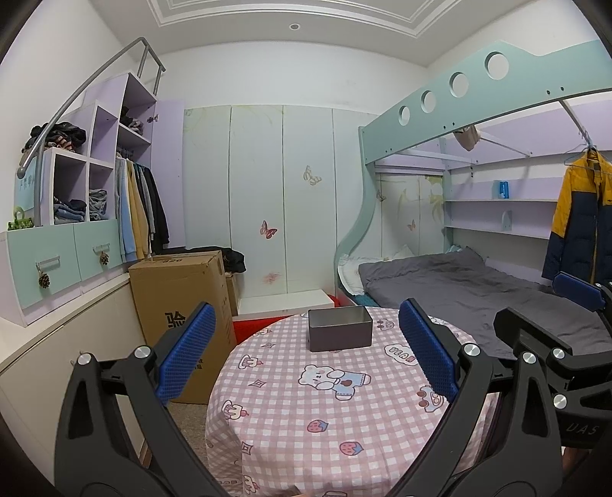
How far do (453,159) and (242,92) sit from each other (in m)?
1.717

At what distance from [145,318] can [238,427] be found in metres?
0.929

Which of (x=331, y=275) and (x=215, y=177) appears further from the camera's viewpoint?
(x=331, y=275)

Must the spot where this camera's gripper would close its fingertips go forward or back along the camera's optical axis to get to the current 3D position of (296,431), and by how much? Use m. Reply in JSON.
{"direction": "forward", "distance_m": 0.126}

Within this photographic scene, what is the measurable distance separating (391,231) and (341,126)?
95.0 cm

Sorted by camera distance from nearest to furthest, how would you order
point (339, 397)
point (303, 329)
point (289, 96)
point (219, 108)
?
1. point (339, 397)
2. point (303, 329)
3. point (219, 108)
4. point (289, 96)

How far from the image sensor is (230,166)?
158.4 cm

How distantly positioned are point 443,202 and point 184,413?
101.70 inches

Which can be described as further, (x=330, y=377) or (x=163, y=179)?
(x=163, y=179)

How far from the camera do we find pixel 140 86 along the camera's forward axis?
3.339ft

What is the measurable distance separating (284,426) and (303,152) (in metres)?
1.684

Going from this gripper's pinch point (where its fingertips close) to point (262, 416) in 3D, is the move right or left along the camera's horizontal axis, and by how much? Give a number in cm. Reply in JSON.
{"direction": "left", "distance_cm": 7.1}

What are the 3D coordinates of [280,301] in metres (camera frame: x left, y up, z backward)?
(0.190, -0.457, -1.589)

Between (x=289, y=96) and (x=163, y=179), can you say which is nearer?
(x=163, y=179)

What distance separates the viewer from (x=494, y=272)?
51.29 inches

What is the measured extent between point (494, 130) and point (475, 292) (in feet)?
4.184

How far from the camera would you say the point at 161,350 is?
0.070 m

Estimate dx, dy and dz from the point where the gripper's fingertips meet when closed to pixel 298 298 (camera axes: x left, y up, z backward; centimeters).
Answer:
(6.6, -40.6, -148.8)

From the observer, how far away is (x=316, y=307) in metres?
1.473

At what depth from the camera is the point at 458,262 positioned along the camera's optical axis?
60.82 inches

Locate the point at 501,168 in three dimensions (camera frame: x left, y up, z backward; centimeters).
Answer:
(-149.8, 52.5, -132.3)

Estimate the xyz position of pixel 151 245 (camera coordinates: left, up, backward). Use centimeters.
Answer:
(95.6, -5.8, -121.7)

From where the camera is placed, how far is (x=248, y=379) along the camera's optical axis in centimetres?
38.3

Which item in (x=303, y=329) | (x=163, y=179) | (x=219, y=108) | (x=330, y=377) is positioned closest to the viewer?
(x=330, y=377)

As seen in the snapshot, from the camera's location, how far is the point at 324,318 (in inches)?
20.31

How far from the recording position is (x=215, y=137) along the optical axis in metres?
1.538

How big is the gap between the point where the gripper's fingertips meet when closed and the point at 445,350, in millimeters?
80
